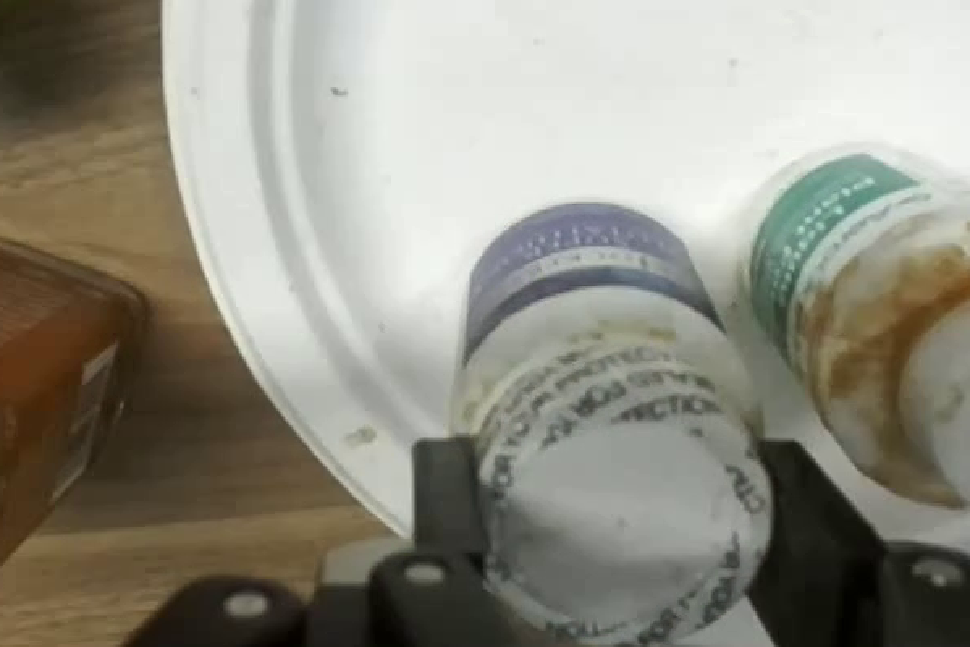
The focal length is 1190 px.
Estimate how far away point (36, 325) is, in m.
0.21
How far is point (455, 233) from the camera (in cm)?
23.5
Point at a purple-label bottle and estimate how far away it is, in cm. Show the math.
Location: (610, 389)
Edge pixels: (479, 454), (750, 393)
Span in the image = sqrt((750 - 479)**2 + (454 - 393)**2) = 278 px
Real span ~ 3.8 cm
Depth = focal length * real span / span in the image = 1190 * 3.8 / 278 = 16.3 cm
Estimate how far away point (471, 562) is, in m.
0.13
